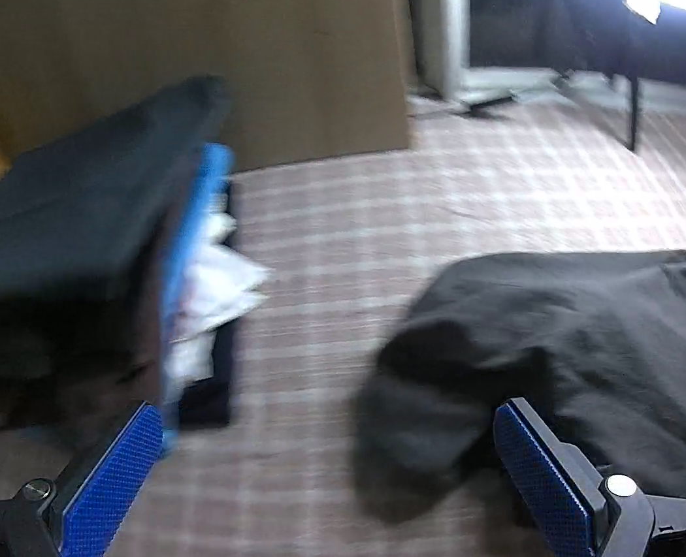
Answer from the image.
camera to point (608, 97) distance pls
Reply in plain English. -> Close to 0.472 m.
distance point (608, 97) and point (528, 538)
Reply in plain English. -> I'd say 0.595 m.
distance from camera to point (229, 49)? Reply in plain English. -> The depth is 0.356 m.
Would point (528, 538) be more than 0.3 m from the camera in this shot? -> no
